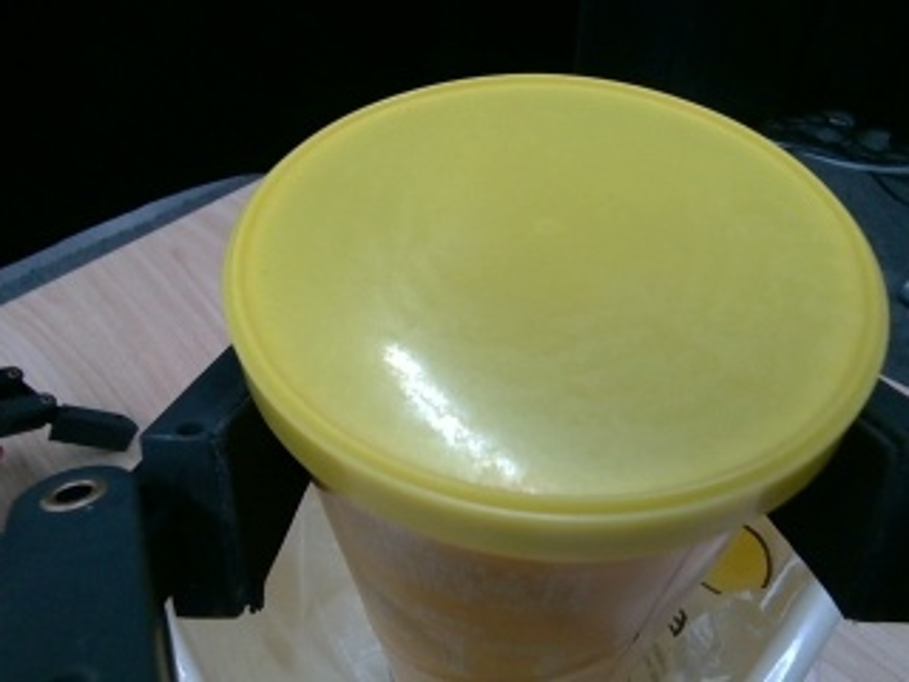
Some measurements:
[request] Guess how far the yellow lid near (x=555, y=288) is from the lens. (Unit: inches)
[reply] 2.8 in
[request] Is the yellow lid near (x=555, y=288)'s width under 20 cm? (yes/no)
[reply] yes
